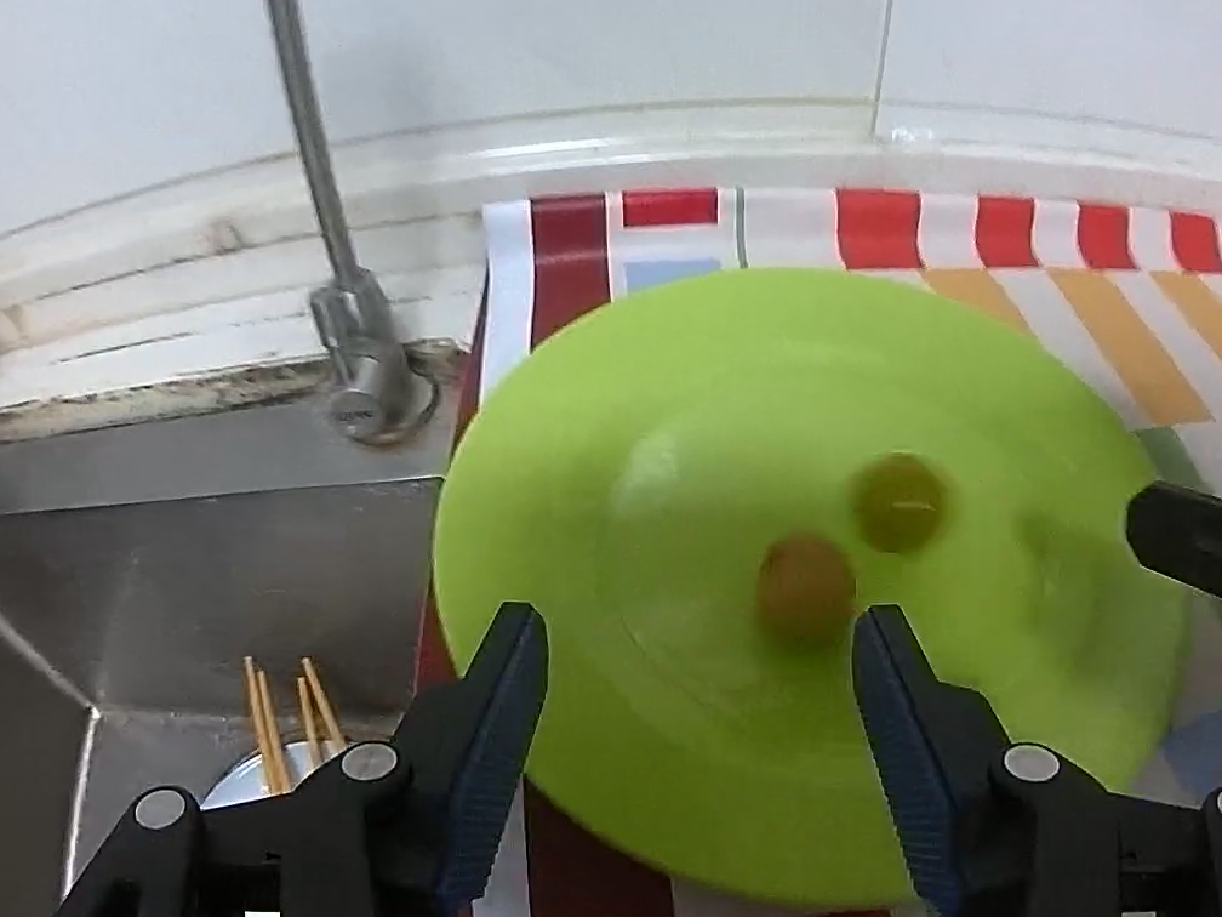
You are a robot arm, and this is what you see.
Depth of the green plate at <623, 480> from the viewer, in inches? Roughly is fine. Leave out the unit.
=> 9
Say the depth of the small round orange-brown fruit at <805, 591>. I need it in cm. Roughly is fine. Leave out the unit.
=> 18
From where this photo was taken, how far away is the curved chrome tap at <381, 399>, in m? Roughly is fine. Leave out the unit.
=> 0.23
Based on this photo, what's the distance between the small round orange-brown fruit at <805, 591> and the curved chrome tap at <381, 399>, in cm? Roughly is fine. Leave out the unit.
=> 15
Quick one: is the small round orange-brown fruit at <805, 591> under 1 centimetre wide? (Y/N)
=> N
